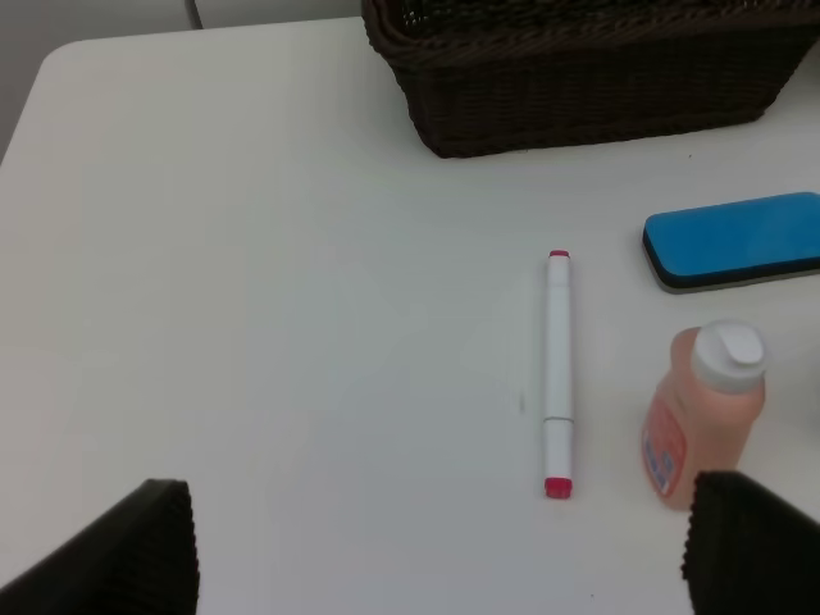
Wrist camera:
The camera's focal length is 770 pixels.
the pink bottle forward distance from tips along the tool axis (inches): 6.4
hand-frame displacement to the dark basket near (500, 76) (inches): 1.9 right / 0.9 up / 14.6 forward
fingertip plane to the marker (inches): 9.0
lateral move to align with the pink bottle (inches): 4.4 right
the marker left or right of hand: right
